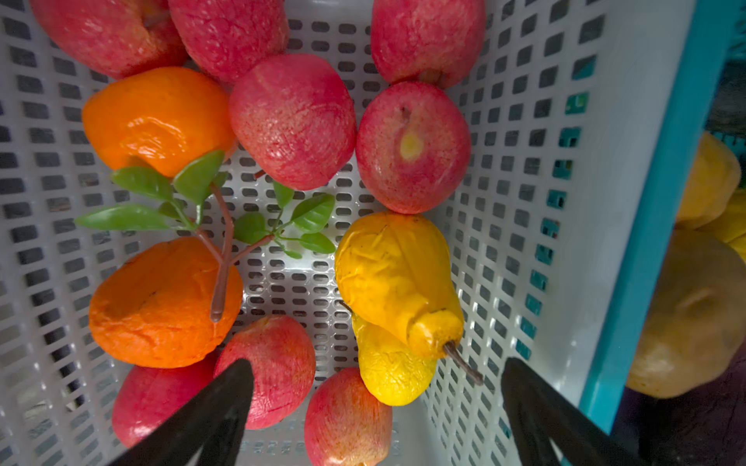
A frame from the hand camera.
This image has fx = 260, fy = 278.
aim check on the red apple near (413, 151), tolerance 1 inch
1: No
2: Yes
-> 1
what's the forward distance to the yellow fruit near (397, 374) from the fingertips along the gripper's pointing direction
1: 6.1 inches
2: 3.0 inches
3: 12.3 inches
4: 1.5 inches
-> 4
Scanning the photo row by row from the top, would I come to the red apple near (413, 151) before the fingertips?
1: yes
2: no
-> 1
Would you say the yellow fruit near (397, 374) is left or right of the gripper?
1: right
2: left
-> 1
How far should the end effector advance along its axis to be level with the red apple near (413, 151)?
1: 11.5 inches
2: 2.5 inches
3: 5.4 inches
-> 2
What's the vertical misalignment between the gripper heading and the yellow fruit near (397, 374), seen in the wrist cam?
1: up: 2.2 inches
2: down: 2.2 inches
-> 2
